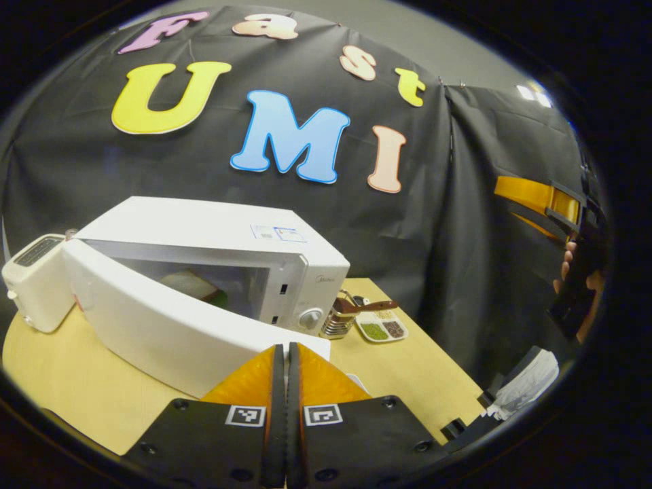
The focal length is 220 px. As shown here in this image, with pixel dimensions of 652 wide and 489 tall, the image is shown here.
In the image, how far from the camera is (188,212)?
0.352 meters

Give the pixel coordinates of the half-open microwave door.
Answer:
(166,319)

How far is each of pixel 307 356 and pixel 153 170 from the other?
627mm

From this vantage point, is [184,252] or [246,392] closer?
[246,392]

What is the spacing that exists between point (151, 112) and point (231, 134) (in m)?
0.266

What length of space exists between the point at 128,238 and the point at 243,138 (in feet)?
1.582

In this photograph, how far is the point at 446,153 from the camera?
2.864 ft

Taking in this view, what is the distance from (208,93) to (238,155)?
0.820 feet

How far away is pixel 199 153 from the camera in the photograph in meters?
0.481

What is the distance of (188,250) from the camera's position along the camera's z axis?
23.6cm

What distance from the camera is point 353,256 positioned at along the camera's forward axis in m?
0.864

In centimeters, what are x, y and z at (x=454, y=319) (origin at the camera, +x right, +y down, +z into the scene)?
(64.9, 39.6, 86.7)

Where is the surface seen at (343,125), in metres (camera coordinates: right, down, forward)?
(0.084, -0.471, 0.657)

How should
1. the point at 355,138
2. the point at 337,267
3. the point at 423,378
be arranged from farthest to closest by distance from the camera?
the point at 355,138, the point at 423,378, the point at 337,267

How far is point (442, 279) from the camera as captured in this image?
36.78 inches

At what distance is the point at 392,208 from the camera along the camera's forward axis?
887 mm

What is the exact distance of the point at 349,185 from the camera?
75.8 cm

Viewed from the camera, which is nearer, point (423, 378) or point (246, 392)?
point (246, 392)
